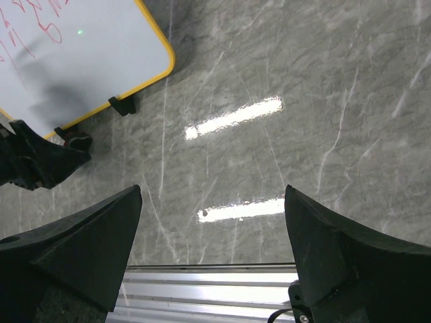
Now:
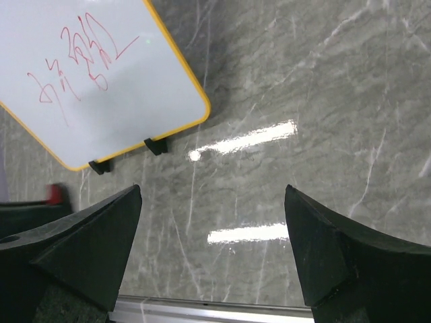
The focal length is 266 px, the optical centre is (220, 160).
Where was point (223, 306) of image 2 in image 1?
[199, 269]
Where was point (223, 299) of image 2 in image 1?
[198, 261]
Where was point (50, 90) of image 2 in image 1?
[0, 47]
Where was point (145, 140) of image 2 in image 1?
[110, 100]
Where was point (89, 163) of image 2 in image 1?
[55, 129]
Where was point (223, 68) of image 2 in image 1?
[188, 16]
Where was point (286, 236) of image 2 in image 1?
[259, 192]
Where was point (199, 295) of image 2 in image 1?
[175, 259]
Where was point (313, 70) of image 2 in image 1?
[282, 9]
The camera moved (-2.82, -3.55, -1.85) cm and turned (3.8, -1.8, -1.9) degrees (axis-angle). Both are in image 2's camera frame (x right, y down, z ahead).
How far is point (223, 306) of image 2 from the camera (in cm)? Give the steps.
Same point in image 1: (199, 269)
Lens distortion: small
Without the rotation = (199, 269) rotated by (-3.8, 1.8, 1.9) degrees = (203, 289)
Parallax in x = 203 - 223 = -20 px
Pixels from centre = 203 - 220 = -17 px
Depth = (focal length × move right - pixels from centre × move ahead) / parallax = (266 × (-2.82) - (-17) × (-1.85)) / (-20) = (-750.12 - 31.45) / (-20) = -781.57 / (-20) = 39.1 cm
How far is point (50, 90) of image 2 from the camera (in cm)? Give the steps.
Same point in image 1: (0, 47)
Lens distortion: small
Without the rotation = (0, 47) rotated by (-3.8, 1.8, 1.9) degrees = (22, 63)
Parallax in x = 22 - 50 = -28 px
Pixels from centre = 22 - 220 = -198 px
Depth = (focal length × move right - pixels from centre × move ahead) / parallax = (266 × (-2.82) - (-198) × (-1.85)) / (-28) = (-750.12 - 366.3) / (-28) = -1116.42 / (-28) = 39.9 cm
